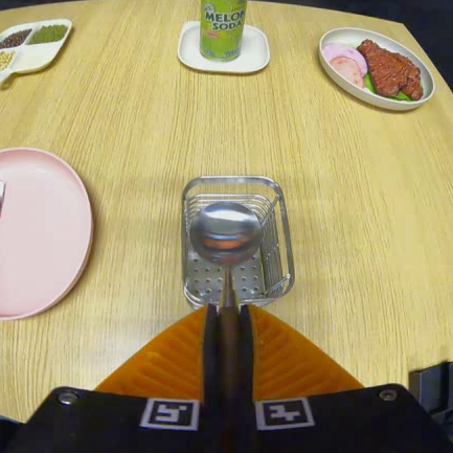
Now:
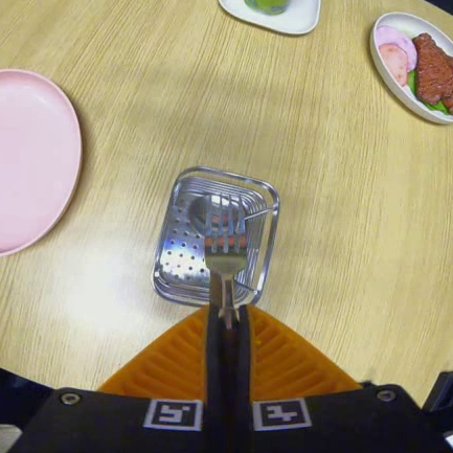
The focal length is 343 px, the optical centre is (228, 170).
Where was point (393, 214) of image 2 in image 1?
[399, 201]
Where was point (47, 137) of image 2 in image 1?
[55, 202]
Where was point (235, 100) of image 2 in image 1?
[218, 138]
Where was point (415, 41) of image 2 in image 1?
[360, 49]
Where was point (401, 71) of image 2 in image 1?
[356, 77]
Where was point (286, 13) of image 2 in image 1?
[240, 55]
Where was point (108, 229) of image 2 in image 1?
[131, 277]
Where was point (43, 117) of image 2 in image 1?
[46, 186]
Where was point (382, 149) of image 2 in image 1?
[364, 147]
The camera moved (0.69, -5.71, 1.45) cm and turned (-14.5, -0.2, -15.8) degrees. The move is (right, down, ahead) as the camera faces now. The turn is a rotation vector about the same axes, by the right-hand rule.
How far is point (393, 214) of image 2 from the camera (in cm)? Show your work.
Match in image 1: (399, 201)
Lens distortion: too large to triangulate
Depth ~ 36.1 cm
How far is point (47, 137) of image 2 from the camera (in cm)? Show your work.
Match in image 1: (55, 202)
Lens distortion: too large to triangulate
Depth ~ 30.8 cm
